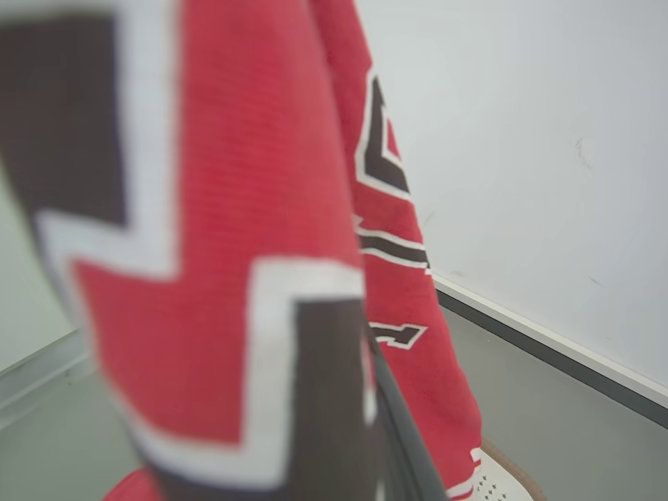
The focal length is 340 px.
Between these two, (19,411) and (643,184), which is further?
(19,411)

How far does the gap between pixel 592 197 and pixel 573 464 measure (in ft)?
1.200

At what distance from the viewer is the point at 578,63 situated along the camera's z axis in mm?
410

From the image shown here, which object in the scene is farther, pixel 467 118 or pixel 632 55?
pixel 467 118

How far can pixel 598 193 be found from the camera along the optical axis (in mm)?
458

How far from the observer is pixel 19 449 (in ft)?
1.415

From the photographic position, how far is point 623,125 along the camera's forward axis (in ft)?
1.324

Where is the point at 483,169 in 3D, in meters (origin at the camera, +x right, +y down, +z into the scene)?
(0.241, -0.132, 0.568)

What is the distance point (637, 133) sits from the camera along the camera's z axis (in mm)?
398

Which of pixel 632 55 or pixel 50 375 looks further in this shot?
pixel 50 375

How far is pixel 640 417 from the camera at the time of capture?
47.3 centimetres

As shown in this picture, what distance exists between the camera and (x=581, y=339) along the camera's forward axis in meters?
0.573

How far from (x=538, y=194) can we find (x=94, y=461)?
72.3 centimetres

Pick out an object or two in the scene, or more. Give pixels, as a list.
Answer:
- basket (505, 479)

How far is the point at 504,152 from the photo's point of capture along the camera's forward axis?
52.9 centimetres

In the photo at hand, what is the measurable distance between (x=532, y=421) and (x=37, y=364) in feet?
2.604

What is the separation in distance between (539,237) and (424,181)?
22.6cm

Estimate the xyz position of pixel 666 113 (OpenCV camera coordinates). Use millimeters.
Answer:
(359, -148, 370)
